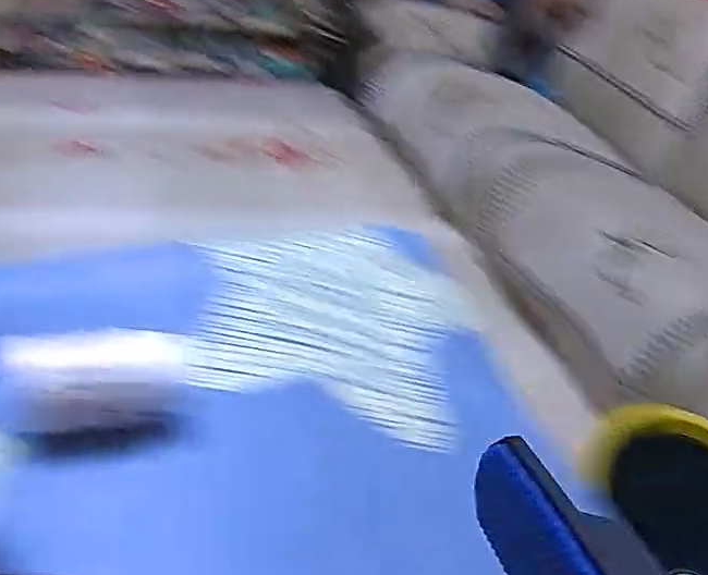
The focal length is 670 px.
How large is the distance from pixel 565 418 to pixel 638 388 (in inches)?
6.40

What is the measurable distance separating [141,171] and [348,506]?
4.935 ft

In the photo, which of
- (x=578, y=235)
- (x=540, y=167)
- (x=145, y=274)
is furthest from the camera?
(x=540, y=167)

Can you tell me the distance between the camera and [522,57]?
2.139 m

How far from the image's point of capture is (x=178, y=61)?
2307 mm

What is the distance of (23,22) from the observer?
7.235 ft

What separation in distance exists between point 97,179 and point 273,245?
4.306ft

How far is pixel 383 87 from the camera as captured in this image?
2.089 m

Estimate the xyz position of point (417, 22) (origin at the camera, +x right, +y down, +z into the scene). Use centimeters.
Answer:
(23.7, -85.7, 208.1)

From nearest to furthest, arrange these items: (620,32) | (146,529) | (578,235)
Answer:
(146,529) < (578,235) < (620,32)

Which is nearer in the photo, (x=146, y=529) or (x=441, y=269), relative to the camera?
(x=146, y=529)

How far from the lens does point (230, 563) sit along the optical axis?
273mm

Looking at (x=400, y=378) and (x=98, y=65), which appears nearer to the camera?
(x=400, y=378)

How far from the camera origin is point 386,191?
1867 mm

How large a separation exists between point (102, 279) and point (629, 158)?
1839 millimetres

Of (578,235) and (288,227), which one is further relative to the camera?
(288,227)

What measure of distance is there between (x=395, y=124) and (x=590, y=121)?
2.107 feet

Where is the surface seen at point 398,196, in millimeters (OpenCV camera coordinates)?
(126, -249, 1854)

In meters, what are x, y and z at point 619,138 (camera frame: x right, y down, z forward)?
(0.835, -0.438, 1.922)

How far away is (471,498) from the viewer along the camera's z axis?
1.117 feet

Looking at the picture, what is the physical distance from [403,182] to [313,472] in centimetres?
166.3

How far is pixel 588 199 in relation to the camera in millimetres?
1402

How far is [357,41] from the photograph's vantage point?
91.15 inches
